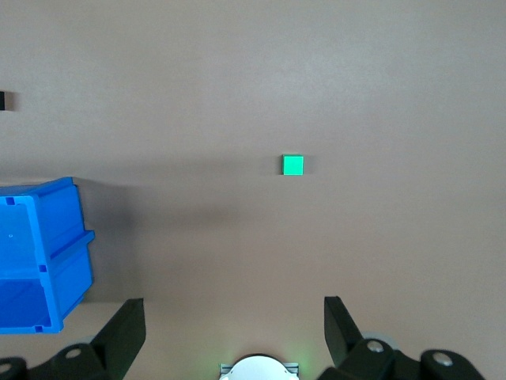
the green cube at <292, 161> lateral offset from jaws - right: 9 cm
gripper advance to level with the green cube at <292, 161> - 42 cm
